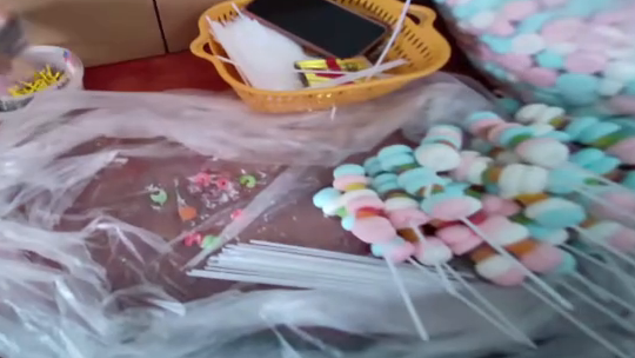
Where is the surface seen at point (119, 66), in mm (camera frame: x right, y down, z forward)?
(-264, -207, 456)

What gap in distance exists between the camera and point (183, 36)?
476 millimetres

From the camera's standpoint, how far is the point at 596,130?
42.0 cm

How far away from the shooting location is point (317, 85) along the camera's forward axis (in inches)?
17.07

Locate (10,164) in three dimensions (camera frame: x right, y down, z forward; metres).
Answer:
(-0.265, -0.009, 0.271)

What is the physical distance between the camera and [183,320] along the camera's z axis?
0.982 ft

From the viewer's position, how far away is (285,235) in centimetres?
37.8

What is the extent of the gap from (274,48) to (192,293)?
0.358 metres

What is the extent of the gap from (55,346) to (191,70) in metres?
0.442

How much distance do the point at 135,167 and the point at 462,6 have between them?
0.415 meters

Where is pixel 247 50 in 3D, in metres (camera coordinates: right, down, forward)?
(-0.073, -0.201, 0.429)

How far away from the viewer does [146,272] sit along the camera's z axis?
1.070 feet

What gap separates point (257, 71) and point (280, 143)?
0.145 metres

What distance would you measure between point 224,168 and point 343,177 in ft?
0.379

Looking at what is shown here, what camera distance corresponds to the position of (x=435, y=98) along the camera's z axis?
0.432 meters

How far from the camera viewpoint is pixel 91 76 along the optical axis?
431 mm

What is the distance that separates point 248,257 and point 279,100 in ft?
0.768

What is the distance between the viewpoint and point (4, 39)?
0.915 feet
